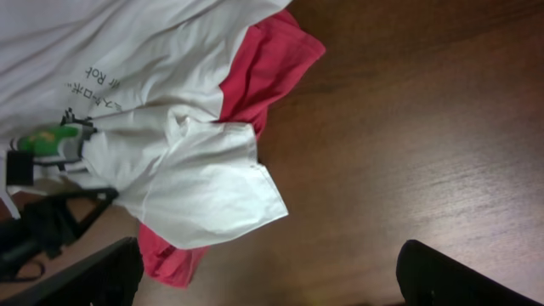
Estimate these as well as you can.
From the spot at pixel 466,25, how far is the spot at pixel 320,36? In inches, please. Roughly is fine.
approx. 6 in

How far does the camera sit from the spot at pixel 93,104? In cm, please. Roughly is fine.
approx. 38 cm

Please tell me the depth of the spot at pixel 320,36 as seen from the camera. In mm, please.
approx. 318 mm

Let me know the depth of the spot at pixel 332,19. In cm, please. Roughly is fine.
approx. 31 cm

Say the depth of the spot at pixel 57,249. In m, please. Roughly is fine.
approx. 0.32 m

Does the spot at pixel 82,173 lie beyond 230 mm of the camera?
yes

